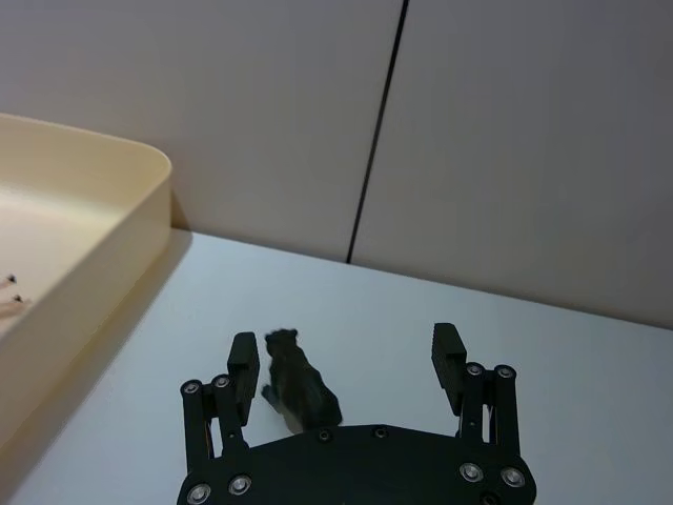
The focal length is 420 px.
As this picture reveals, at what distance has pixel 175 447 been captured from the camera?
9.40 inches

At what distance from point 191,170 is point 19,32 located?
15.7cm

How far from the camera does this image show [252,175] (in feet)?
1.188

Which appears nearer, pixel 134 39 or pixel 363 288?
pixel 134 39

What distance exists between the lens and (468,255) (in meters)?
0.377

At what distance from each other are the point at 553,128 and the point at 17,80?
0.424 meters

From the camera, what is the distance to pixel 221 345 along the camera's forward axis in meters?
0.301

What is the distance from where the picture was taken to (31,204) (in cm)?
38.4

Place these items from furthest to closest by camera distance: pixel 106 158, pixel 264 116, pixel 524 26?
1. pixel 106 158
2. pixel 264 116
3. pixel 524 26

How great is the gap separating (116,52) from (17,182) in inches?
6.90

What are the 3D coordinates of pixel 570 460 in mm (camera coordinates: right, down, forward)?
(158, 140, 276)

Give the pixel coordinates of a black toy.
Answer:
[300, 390]

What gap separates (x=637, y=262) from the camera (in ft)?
1.159

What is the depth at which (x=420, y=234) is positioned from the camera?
0.371 m

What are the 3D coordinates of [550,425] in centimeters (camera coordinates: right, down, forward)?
(15.4, 12.4, 29.4)

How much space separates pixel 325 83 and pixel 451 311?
0.713 feet

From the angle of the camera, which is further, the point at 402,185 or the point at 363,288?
the point at 363,288

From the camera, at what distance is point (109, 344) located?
28.5cm
